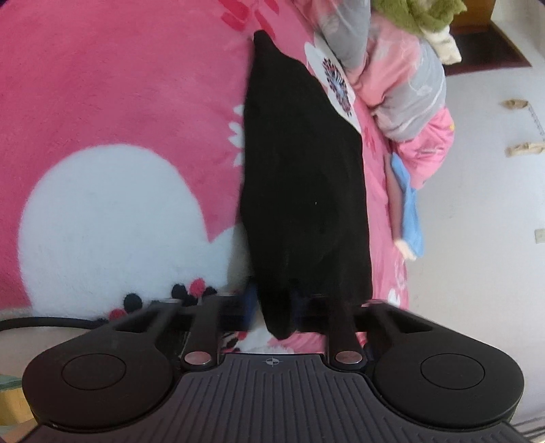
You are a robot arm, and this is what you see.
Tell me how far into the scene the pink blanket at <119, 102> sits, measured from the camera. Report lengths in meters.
0.106 meters.

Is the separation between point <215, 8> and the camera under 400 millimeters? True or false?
True.

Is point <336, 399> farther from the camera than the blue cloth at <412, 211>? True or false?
False.

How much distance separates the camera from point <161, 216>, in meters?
0.125 meters.

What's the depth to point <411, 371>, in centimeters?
5.1 centimeters.

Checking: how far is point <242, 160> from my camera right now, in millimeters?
182 millimeters.

